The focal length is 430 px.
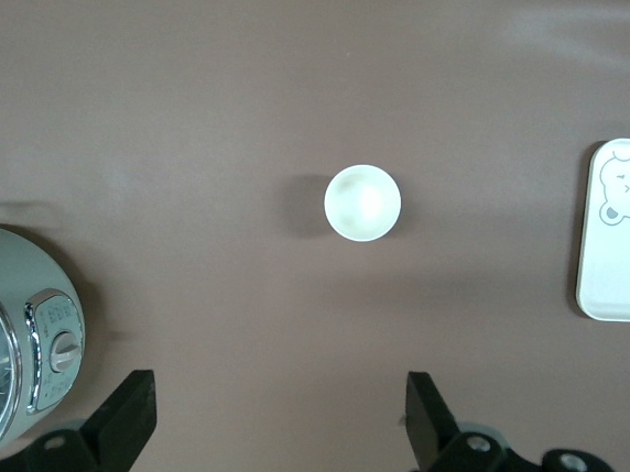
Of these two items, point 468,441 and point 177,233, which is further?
point 177,233

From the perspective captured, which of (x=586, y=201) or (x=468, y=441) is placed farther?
(x=586, y=201)

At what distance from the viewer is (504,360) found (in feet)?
1.76

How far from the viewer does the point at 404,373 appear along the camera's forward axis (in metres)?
0.53

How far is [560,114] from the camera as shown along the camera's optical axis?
51.4 centimetres

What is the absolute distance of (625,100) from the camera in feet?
1.69

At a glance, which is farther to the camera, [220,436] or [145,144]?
[220,436]

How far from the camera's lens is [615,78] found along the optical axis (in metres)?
0.51

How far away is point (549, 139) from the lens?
20.31 inches

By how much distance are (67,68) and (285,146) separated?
0.27 m

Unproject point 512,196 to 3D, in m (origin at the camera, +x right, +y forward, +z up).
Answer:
(0.240, 0.520, 0.048)

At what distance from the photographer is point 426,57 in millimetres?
502

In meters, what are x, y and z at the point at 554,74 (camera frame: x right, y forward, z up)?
(0.286, 0.509, 0.193)

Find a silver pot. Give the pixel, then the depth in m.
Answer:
(7,338), 0.376 m

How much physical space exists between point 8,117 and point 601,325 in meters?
0.76

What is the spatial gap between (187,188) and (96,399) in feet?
0.94

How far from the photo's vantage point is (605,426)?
54.8 centimetres
